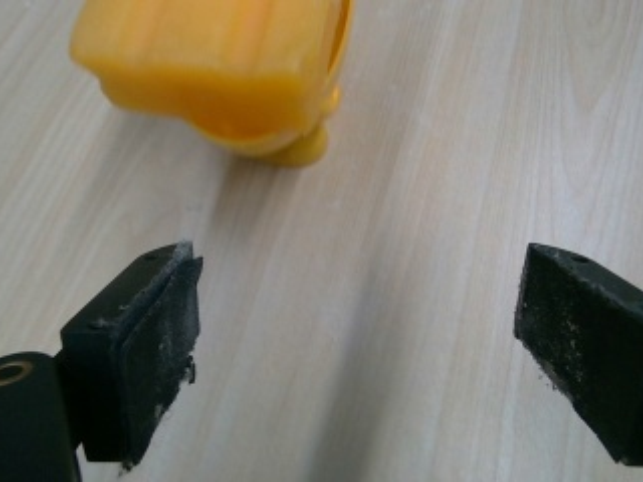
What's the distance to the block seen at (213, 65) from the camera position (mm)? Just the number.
117
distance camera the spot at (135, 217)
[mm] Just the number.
196
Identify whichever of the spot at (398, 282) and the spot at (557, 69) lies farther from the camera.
spot at (557, 69)
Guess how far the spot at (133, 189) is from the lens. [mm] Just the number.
200
